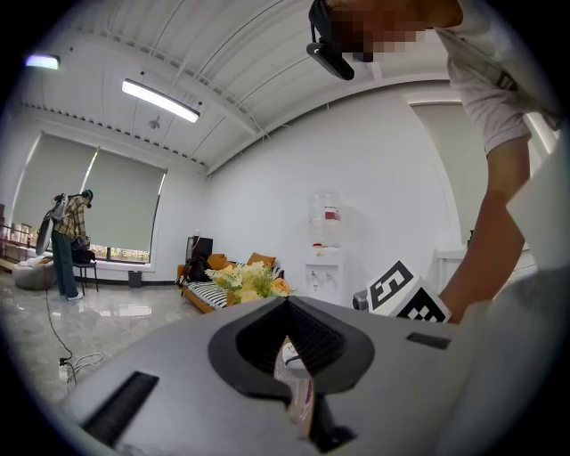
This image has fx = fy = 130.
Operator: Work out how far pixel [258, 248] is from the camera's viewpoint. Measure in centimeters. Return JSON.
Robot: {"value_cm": 177}
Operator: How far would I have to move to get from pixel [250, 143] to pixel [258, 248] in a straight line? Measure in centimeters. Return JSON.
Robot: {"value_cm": 209}
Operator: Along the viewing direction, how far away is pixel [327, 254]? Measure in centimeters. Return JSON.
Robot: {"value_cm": 92}
